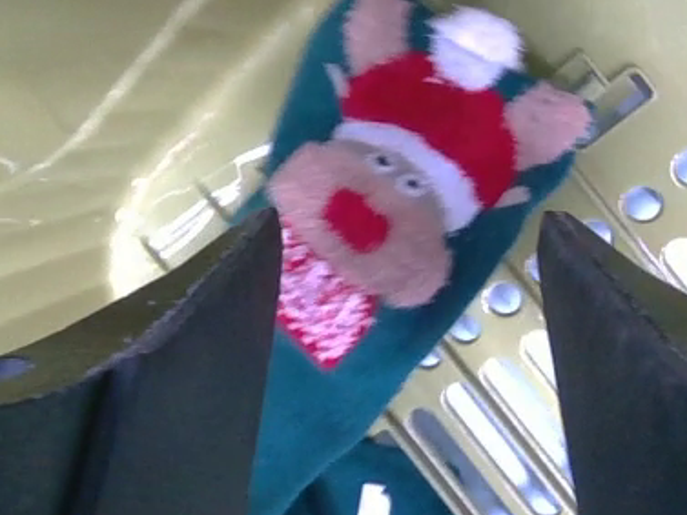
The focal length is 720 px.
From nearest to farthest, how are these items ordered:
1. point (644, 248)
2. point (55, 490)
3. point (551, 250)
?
point (55, 490) < point (551, 250) < point (644, 248)

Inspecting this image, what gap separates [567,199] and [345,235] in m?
0.062

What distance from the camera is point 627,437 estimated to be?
0.092 meters

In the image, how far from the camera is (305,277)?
179 mm

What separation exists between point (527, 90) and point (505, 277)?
6.0 cm

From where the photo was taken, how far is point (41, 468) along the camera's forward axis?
66 millimetres

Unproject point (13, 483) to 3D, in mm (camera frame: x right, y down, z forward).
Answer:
(-27, 18, 62)

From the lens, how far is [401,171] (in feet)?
0.578

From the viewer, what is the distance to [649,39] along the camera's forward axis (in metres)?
0.170

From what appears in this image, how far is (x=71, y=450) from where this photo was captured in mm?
71

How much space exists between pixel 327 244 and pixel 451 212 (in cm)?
3.1

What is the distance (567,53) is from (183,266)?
0.115 meters

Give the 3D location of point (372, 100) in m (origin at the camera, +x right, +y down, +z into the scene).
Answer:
(0.007, -0.040, 0.180)

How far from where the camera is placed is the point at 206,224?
235 mm

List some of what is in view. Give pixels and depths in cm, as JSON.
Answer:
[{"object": "red-and-white reindeer motif", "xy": [398, 177], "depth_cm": 17.6}]

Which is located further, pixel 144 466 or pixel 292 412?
pixel 292 412

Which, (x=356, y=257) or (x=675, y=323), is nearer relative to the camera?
(x=675, y=323)

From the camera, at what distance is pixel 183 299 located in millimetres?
105
